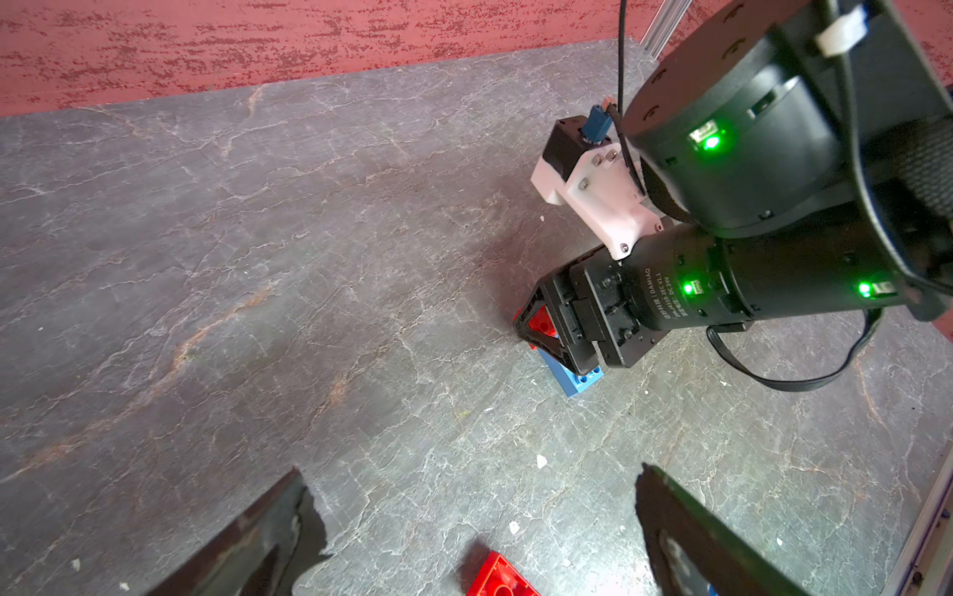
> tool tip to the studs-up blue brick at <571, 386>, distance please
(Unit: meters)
0.209 m.
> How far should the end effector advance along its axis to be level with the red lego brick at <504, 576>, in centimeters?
5.2 cm.
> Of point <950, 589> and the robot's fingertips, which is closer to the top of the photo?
The robot's fingertips.
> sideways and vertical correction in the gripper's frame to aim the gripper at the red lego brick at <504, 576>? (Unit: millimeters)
Right by 20 mm, down by 156 mm.
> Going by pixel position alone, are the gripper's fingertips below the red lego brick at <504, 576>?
No.
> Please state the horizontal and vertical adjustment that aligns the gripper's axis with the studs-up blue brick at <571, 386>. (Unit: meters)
Right by 0.084 m, down by 0.106 m.
